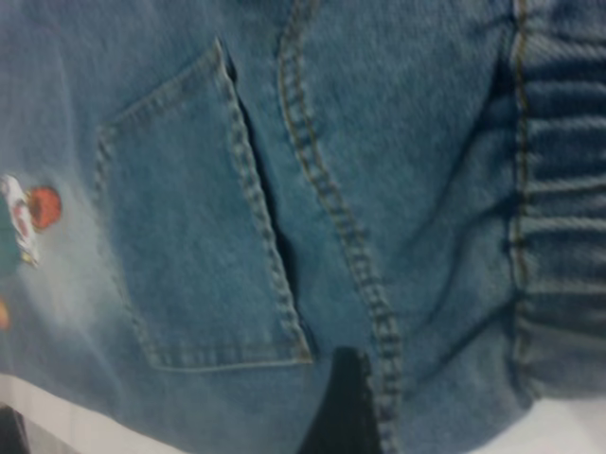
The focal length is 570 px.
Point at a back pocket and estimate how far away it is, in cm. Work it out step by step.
Location: (182, 199)
Endpoints: (151, 94), (228, 366)
Size in pixels = √((228 - 151)² + (366 - 94)²) = 283 px
True size ≈ 11.5 cm
Distance = focal length × true size / size in pixels = 570 × 11.5 / 283 = 23.2 cm
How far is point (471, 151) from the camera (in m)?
0.14
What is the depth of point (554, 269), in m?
0.13
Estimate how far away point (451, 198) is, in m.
0.15
